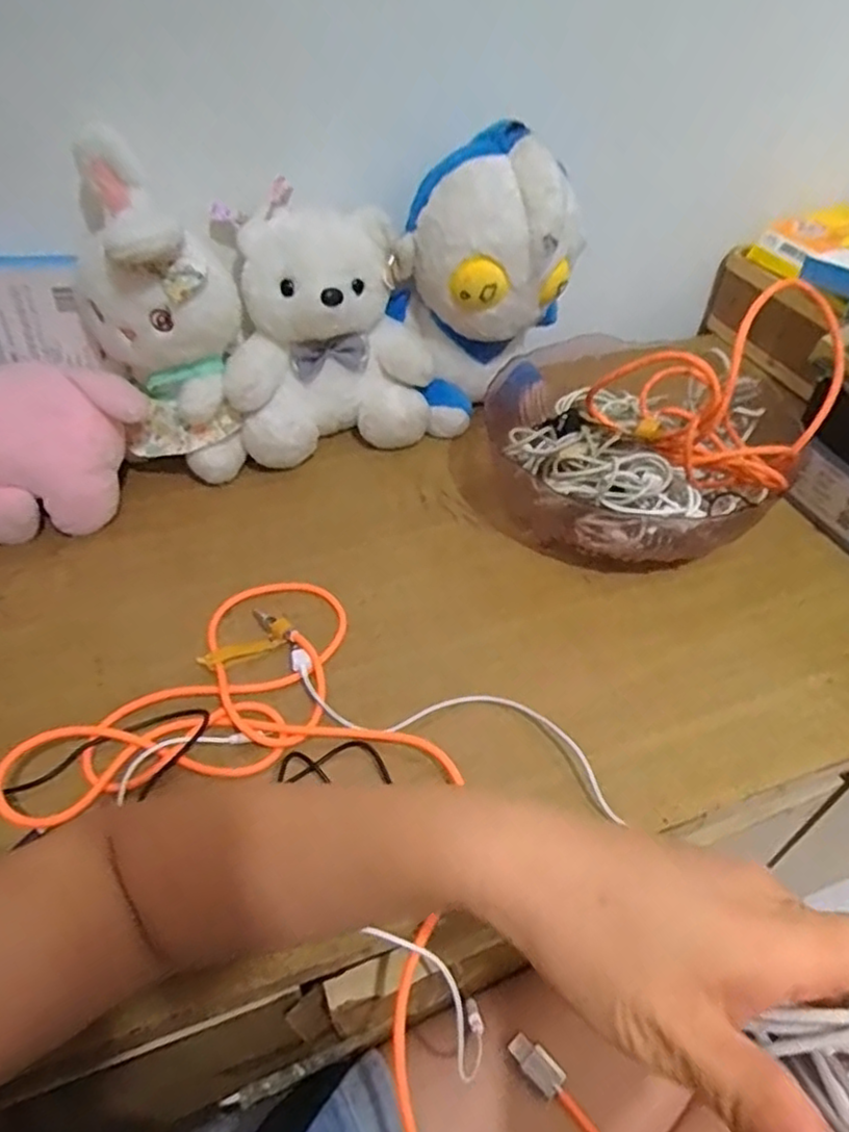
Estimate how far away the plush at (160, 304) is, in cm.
57.2
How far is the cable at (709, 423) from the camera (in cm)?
51.2
